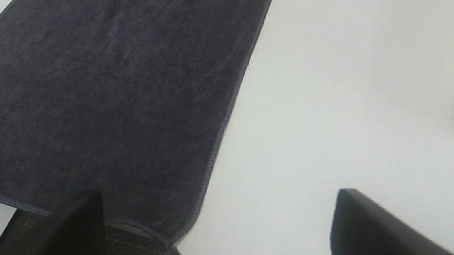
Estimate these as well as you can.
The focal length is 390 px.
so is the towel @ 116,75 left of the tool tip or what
yes

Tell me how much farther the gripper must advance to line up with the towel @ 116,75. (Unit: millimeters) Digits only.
306

